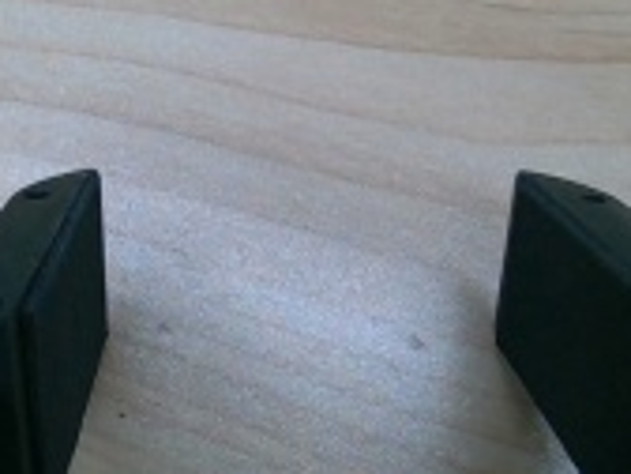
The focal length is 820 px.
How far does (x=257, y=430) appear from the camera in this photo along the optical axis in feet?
0.34

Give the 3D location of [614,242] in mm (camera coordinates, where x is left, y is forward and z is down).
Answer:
(-28, 81, 0)

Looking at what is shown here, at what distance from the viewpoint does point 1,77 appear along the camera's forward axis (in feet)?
0.41

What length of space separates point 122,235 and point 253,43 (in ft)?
0.13

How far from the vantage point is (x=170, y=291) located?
11.0cm

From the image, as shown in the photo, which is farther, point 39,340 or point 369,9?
point 369,9

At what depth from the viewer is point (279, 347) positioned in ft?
0.35

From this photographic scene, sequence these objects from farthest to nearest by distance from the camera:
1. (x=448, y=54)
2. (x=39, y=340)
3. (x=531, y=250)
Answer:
(x=448, y=54)
(x=531, y=250)
(x=39, y=340)

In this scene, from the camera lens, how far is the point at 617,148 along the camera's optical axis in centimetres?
12.7

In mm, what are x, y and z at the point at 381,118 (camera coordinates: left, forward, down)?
(-10, 126, -18)

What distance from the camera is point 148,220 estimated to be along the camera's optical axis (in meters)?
0.12

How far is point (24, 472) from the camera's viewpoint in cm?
6.7

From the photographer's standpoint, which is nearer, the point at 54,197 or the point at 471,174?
the point at 54,197

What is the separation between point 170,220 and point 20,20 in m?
0.04

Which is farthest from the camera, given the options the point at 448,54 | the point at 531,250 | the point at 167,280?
the point at 448,54

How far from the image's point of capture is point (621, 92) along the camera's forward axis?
132mm

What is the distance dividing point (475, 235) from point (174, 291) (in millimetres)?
43

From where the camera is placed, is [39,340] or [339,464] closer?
[39,340]

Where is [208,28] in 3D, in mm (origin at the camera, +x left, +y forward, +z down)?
(18, 131, -34)

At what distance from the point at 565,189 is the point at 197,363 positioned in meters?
0.05

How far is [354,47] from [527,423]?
6.3cm

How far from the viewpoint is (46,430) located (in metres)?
0.07
